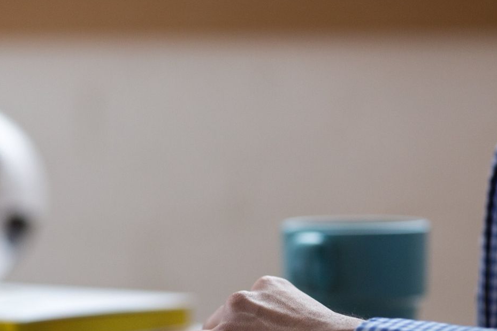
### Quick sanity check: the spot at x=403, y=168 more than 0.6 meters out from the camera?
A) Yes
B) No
A)

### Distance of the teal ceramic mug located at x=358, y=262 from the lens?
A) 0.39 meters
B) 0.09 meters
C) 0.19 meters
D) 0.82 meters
D)

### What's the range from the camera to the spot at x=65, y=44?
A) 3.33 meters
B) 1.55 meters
B)

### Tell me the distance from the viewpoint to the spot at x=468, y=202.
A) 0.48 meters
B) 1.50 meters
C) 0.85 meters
B)

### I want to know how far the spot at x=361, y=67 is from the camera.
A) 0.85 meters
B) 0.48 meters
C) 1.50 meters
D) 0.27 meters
C)

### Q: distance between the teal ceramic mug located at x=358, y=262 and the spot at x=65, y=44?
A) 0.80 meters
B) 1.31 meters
A)

